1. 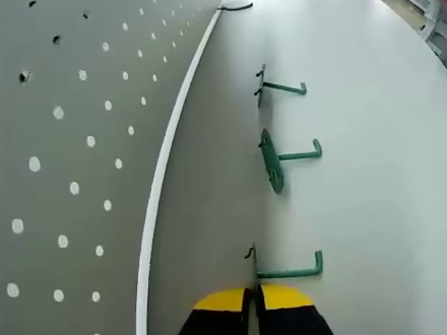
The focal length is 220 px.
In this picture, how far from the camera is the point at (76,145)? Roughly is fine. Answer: Around 9 centimeters
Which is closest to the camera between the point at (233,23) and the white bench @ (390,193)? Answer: The white bench @ (390,193)
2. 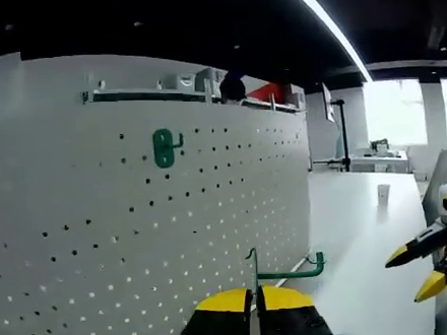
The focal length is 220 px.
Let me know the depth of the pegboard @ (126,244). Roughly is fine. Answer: Around 21 centimeters
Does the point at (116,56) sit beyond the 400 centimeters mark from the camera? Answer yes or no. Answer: No
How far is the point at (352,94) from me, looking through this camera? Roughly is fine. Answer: Around 465 centimeters
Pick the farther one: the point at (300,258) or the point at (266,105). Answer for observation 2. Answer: The point at (266,105)
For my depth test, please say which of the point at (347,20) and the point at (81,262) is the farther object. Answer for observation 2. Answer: The point at (347,20)
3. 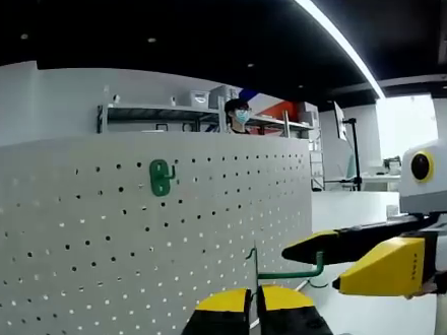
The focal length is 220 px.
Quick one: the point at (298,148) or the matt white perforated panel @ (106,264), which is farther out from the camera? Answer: The point at (298,148)
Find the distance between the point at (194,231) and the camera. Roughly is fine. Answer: Around 29 centimeters
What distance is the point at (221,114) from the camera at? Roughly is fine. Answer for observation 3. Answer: Around 271 centimeters
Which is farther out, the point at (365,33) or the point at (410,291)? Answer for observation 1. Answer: The point at (365,33)
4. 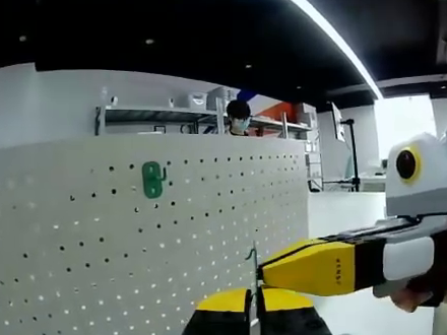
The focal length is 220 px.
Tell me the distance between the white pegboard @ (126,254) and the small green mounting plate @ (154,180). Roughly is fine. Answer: Around 10 centimeters
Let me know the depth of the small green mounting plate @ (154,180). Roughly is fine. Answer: Around 26 centimeters
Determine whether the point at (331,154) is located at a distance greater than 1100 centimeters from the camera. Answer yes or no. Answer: No
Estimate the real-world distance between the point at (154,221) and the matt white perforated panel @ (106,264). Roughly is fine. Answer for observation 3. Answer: Around 8 centimeters
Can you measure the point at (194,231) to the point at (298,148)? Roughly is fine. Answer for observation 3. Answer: Around 31 centimeters
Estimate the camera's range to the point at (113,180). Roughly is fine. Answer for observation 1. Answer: Around 12 centimeters
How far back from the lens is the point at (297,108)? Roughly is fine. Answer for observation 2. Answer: Around 445 centimeters
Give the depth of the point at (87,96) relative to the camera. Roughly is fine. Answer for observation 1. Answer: Around 9 centimeters
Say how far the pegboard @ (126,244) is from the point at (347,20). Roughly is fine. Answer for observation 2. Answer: Around 388 centimeters
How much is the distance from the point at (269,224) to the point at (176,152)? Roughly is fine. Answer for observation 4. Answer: Around 23 centimeters
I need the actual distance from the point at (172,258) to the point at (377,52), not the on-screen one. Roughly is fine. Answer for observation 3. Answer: Around 435 centimeters
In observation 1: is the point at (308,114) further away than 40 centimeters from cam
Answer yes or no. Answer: No
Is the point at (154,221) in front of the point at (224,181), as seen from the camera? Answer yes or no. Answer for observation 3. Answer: Yes
